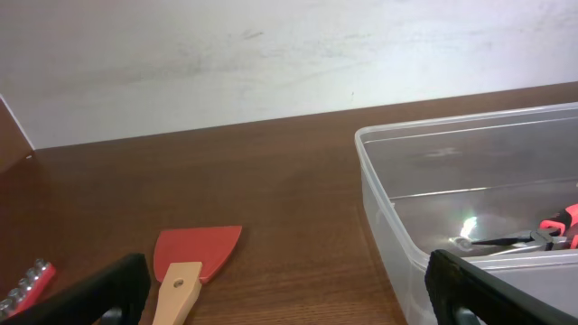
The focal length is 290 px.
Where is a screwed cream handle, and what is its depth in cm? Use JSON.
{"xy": [179, 290], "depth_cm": 27.0}
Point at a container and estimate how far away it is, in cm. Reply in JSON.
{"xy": [468, 176], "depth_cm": 35.2}
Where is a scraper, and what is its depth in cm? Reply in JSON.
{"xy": [193, 249], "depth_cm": 31.3}
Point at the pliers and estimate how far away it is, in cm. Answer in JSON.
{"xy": [546, 238], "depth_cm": 27.4}
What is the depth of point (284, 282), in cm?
28.4
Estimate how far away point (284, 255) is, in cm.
31.1
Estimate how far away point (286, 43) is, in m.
0.548
